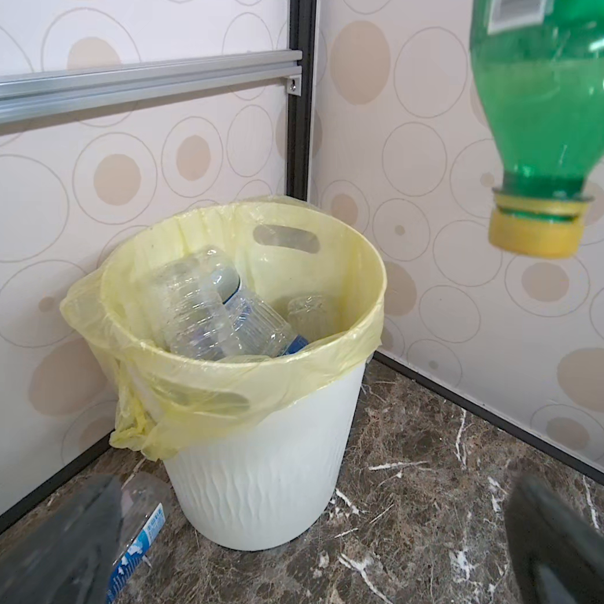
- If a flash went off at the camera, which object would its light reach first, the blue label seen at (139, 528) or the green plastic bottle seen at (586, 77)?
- the green plastic bottle
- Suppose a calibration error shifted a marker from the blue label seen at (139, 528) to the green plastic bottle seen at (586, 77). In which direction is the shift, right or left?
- right
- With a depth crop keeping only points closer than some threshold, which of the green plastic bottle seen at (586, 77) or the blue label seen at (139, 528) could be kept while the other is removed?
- the green plastic bottle
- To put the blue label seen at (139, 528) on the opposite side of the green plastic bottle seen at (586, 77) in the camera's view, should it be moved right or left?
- right
